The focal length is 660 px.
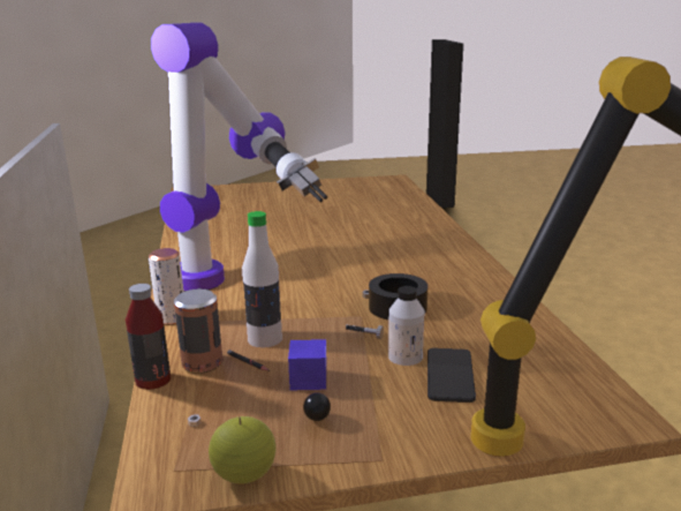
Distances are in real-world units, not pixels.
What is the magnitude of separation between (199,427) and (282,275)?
0.544 meters

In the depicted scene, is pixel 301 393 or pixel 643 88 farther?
pixel 301 393

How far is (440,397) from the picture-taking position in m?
0.976

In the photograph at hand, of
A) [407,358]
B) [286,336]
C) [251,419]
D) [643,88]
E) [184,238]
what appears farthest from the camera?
[184,238]

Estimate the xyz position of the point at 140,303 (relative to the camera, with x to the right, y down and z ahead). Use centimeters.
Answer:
(-29.6, 7.2, 98.6)

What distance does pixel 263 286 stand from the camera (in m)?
1.097

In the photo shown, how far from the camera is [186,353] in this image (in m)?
1.052

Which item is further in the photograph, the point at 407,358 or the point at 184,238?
the point at 184,238

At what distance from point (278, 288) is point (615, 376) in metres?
0.570

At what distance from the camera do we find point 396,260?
59.22 inches

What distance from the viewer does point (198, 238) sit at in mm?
1339

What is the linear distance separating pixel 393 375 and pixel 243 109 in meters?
0.608

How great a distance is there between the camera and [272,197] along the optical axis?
6.473 ft

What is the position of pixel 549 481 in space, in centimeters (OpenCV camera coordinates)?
(60.9, 66.1, 188.7)

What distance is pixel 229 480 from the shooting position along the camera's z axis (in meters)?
0.799

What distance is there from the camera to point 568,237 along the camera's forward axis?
0.760 meters

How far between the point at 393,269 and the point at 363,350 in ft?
1.192
